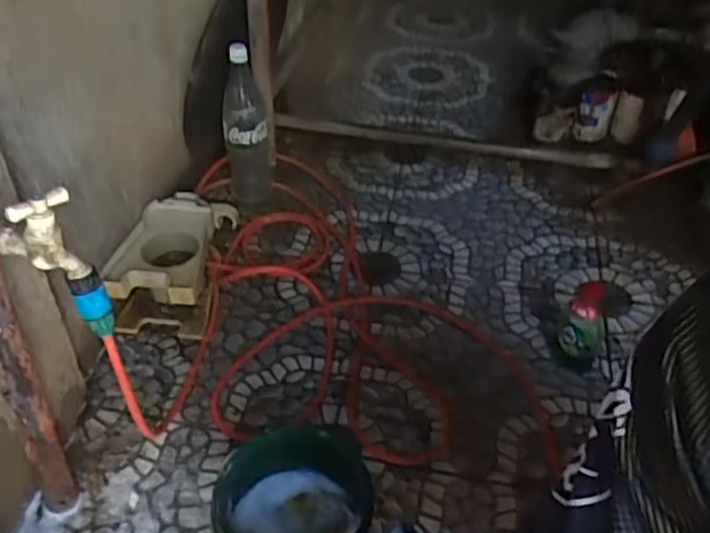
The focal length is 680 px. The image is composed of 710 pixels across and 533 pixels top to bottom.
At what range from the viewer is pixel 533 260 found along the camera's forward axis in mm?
1255

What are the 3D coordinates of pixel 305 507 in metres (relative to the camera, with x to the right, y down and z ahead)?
(-0.059, 0.285, 0.803)

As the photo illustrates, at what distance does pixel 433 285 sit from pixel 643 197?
0.471 metres

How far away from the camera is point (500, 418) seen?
1012 millimetres

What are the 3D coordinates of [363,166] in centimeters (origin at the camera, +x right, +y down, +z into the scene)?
(1.7, -21.9, 148.8)

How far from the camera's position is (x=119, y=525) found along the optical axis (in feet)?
2.850

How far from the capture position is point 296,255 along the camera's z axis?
1278 mm

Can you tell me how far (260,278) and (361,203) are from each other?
0.305 meters

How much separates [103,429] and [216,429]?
0.167 metres

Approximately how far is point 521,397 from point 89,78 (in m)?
0.794

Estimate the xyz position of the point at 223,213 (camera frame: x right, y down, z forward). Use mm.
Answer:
(-229, -93, 1172)

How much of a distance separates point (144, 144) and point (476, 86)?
918 mm

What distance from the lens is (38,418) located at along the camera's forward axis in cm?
76.1

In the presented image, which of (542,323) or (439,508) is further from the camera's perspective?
(542,323)

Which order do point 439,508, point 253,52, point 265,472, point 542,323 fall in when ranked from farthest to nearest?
1. point 253,52
2. point 542,323
3. point 439,508
4. point 265,472

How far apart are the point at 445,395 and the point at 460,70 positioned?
3.583 ft

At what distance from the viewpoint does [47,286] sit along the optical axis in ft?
2.720

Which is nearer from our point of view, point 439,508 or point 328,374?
point 439,508

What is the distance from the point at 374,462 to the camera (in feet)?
3.066

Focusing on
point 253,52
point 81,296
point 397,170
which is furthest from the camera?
point 397,170

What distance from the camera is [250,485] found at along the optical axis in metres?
0.791

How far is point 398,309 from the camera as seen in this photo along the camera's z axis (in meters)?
1.144

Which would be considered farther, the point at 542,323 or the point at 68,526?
the point at 542,323
